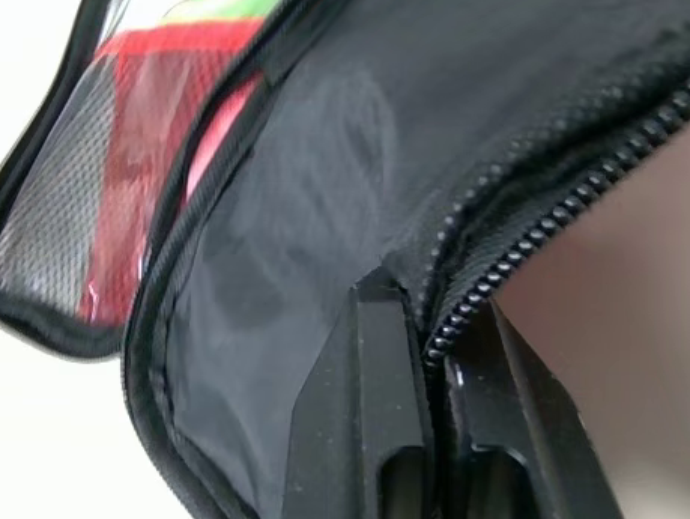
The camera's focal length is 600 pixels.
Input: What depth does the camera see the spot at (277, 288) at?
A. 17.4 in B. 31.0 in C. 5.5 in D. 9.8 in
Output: C. 5.5 in
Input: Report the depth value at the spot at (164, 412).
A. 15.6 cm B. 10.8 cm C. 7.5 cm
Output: A. 15.6 cm
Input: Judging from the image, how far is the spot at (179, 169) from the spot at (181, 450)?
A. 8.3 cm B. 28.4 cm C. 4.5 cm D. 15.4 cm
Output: A. 8.3 cm
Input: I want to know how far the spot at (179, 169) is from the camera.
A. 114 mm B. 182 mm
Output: B. 182 mm
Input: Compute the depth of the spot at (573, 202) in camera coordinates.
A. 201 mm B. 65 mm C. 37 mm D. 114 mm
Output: B. 65 mm
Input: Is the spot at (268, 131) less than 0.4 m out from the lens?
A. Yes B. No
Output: A. Yes
